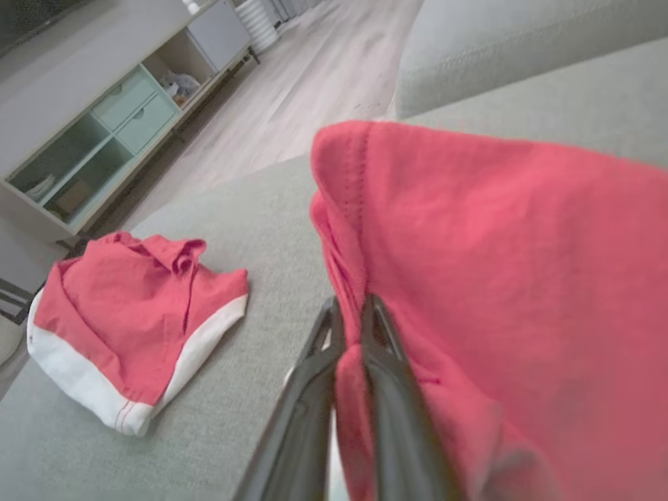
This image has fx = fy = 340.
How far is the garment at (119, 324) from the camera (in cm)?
24.3
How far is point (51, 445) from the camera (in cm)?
25.6
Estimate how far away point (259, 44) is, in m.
2.80
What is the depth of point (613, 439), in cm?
9.0
